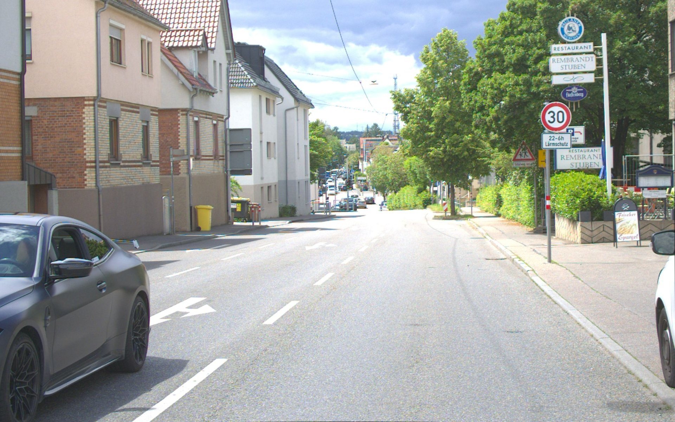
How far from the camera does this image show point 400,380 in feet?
33.8

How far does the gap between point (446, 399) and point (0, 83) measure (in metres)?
21.0

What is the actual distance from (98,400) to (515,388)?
333 cm

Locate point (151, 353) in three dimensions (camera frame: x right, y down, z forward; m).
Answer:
(-1.64, 1.30, 10.77)

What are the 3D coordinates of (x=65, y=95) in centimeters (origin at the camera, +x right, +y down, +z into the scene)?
(-820, -335, 3659)

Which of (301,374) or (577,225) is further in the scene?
(577,225)

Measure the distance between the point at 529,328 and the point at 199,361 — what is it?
4358 millimetres

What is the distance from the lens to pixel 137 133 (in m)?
40.4

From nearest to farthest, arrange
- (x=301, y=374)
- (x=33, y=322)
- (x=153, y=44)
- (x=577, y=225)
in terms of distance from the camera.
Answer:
(x=33, y=322), (x=301, y=374), (x=577, y=225), (x=153, y=44)

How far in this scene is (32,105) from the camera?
2998cm

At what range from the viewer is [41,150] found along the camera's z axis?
36787mm

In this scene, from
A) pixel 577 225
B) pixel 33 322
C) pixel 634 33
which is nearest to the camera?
pixel 33 322

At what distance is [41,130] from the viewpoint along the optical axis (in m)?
36.8

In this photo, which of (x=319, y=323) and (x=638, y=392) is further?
(x=319, y=323)

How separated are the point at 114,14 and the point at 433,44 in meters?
36.8

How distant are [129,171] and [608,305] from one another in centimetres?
2550

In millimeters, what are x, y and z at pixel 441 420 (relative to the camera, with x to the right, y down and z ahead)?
(755, 1507, 8540)

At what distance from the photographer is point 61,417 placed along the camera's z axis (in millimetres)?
8687

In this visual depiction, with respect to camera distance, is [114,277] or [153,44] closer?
[114,277]

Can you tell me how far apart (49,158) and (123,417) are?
2912 cm

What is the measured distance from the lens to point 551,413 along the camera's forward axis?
8.71 m

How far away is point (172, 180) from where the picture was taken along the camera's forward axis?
164 feet

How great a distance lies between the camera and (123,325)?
32.4 feet
